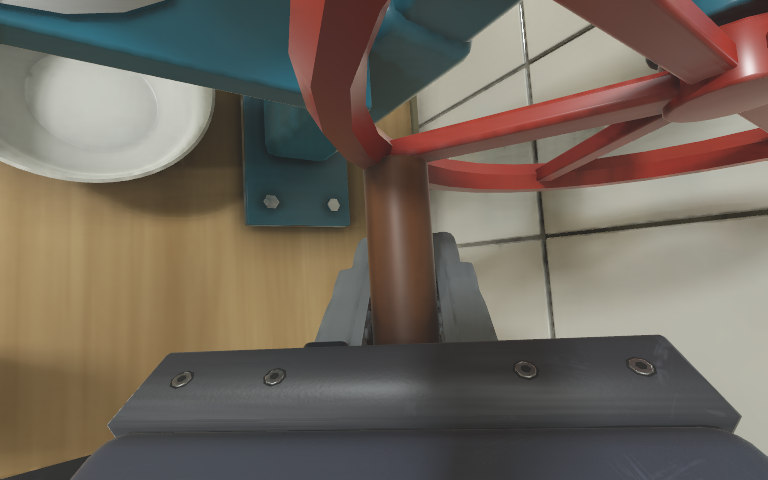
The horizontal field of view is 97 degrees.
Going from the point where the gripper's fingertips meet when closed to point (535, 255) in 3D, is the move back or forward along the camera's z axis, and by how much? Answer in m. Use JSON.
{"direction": "forward", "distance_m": 0.131}

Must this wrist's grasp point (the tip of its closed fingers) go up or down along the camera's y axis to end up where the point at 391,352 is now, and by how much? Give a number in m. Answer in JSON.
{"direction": "down", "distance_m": 0.018}

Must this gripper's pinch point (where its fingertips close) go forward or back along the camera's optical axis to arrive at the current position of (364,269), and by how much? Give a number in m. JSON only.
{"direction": "back", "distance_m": 0.031}

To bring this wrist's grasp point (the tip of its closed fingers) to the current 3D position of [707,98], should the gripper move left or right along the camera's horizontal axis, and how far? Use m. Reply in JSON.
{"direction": "right", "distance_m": 0.060}

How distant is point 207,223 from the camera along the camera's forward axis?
0.943 feet

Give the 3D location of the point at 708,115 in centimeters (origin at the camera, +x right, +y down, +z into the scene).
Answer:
(8.0, -3.1, 8.5)

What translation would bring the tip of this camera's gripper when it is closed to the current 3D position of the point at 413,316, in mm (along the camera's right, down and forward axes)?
(-2, 17, -60)

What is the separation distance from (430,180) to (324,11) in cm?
9.9

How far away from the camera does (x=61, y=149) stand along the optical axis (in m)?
0.23

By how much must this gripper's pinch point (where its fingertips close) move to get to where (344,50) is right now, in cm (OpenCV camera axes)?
(-1.7, -3.4, -11.3)

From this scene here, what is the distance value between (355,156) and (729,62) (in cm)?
8.3

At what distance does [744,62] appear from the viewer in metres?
0.07

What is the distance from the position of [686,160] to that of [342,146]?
0.15 metres

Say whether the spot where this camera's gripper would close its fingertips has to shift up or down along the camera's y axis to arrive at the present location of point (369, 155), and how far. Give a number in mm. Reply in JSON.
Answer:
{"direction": "up", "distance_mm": 31}

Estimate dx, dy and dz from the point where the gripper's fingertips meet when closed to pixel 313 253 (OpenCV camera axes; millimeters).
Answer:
(-80, 7, 173)

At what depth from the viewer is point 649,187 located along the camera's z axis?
0.741 feet

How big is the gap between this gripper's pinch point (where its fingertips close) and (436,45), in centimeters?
10.1

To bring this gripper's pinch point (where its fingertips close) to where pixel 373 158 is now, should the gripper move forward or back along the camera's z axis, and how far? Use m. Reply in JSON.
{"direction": "back", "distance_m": 0.060}

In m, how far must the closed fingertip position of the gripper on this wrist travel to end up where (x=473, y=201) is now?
0.21

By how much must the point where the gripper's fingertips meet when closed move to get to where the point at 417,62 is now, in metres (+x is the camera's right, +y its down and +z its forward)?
(0.006, -0.097, 0.011)
